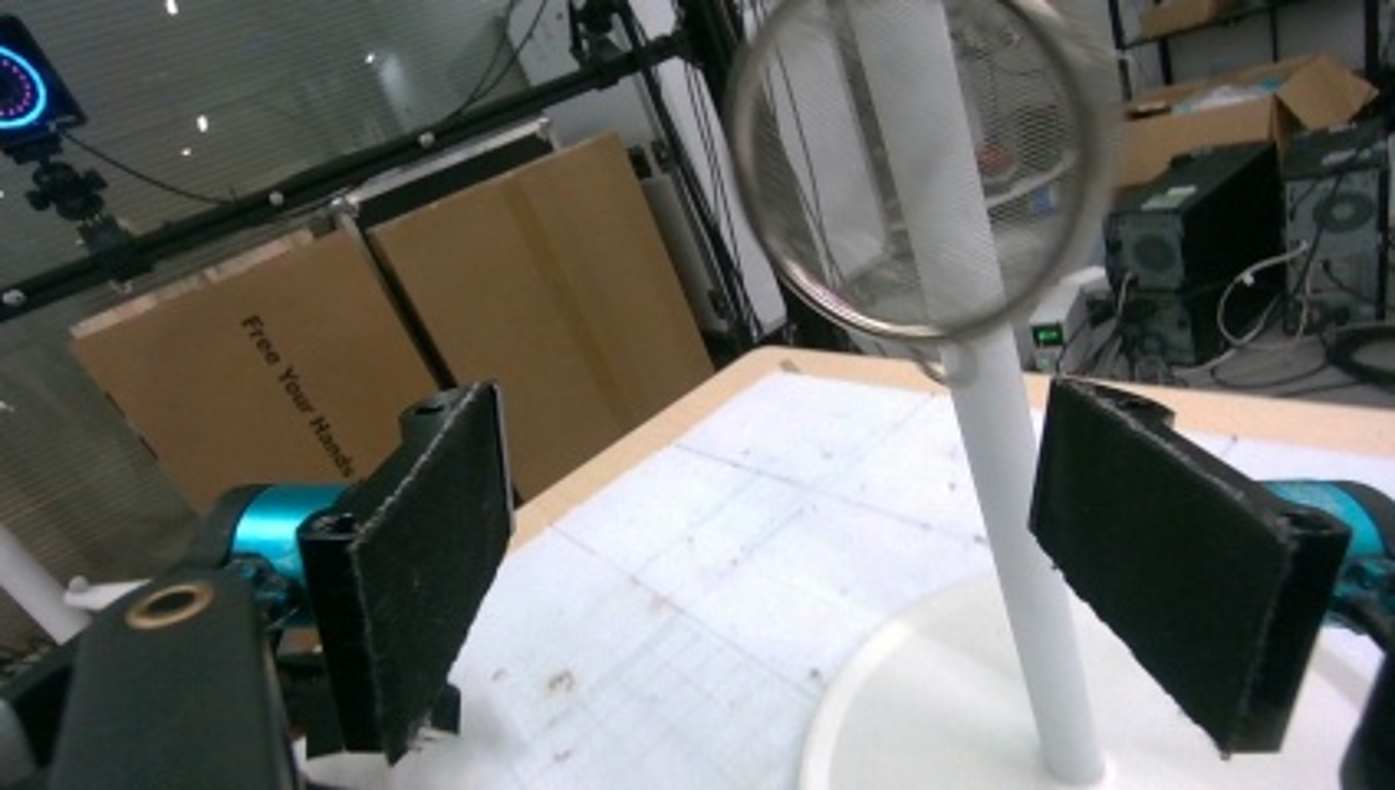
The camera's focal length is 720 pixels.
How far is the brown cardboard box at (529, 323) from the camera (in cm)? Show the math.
Real size ≈ 70.1 cm
Opposite edges: (447, 365), (665, 256)
Size in pixels = √((665 - 447)² + (365 - 256)²) = 244 px
Depth = focal length × real size / size in pixels = 720 × 70.1 / 244 = 206.9 cm
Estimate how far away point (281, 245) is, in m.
1.758
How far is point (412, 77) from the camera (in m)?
2.741
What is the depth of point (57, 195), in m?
0.902
